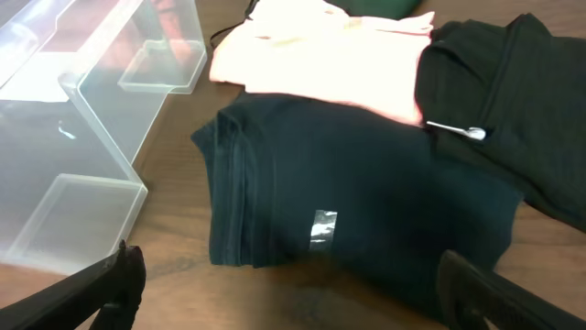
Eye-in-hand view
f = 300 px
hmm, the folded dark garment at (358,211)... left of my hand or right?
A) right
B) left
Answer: A
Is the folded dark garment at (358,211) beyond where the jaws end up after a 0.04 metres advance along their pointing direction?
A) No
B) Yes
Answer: B
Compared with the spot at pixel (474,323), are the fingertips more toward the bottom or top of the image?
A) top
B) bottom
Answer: A
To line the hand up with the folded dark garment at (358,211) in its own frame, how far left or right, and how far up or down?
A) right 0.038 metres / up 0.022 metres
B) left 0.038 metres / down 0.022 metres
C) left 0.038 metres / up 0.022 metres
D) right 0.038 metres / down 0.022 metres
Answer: D
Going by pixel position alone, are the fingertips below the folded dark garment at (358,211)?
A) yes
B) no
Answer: A
